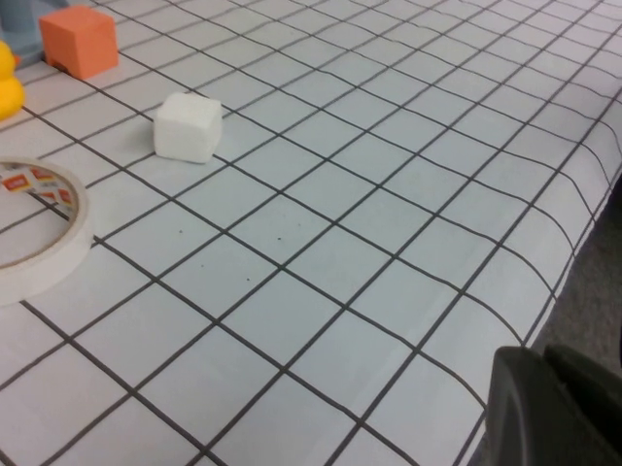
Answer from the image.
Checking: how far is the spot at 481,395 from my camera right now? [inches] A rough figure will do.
10 inches.
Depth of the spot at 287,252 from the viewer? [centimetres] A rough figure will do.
32 centimetres.
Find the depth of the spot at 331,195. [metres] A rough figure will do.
0.36 metres.
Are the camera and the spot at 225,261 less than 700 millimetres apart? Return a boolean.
True
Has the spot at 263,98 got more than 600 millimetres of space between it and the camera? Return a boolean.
False
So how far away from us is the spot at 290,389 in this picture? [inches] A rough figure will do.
10 inches.
